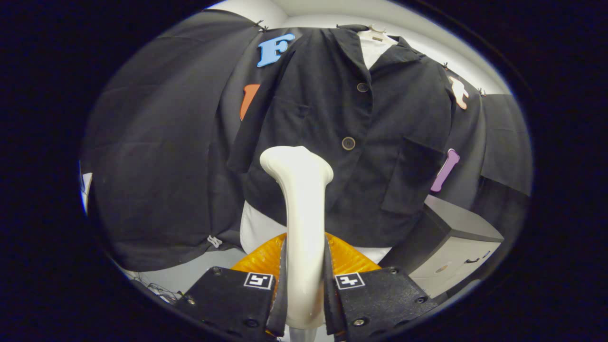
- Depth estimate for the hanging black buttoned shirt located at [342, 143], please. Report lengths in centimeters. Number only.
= 23.6
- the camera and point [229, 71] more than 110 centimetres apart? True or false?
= false
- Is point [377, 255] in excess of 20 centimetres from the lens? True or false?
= true
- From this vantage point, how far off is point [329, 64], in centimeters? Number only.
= 22.3
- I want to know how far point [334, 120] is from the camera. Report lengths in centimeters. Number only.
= 23.7
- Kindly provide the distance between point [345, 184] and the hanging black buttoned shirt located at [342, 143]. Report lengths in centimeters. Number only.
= 7.5
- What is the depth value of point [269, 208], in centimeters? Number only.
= 27.1
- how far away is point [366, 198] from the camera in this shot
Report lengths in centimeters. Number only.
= 24.8
